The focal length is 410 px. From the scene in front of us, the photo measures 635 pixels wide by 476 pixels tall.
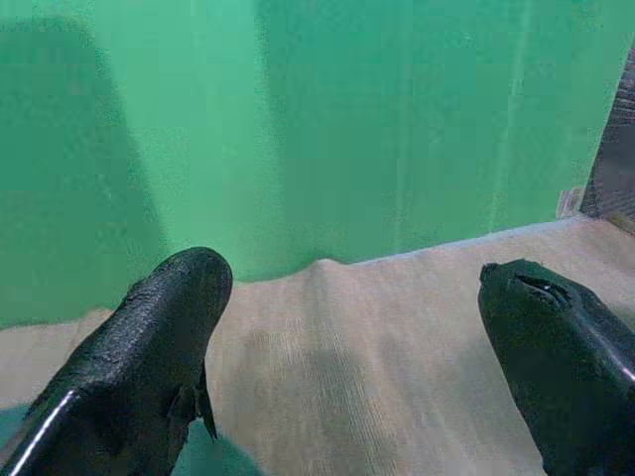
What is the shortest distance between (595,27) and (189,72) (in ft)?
0.884

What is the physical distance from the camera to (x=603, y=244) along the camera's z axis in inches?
12.87

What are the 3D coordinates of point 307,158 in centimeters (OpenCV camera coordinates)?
(-0.8, -5.3, 26.6)

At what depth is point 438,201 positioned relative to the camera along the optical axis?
12.15 inches

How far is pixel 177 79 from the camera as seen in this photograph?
0.225 metres

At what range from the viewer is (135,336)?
63 millimetres

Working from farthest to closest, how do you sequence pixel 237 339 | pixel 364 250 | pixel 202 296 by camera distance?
pixel 364 250
pixel 237 339
pixel 202 296

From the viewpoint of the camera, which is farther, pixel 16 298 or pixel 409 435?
pixel 16 298

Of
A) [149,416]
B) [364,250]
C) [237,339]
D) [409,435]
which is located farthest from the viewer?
[364,250]

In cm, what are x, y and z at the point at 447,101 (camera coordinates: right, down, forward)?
(8.6, -9.2, 27.1)

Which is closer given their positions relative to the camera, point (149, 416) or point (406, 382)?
point (149, 416)

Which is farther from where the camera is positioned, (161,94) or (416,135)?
(416,135)

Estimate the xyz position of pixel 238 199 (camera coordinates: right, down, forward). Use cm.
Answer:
(-5.3, -2.6, 26.7)

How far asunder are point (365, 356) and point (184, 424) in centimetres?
17.5

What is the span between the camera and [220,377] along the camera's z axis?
231 mm

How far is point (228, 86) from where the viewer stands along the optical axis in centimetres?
23.4

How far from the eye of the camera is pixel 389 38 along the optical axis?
0.243 meters

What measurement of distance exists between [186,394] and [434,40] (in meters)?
0.250

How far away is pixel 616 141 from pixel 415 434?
28.7 cm

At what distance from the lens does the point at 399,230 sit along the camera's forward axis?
312 mm

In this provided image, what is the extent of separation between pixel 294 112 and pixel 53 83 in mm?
130

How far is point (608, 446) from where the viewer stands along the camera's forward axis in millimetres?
61

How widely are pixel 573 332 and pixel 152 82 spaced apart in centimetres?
23.0
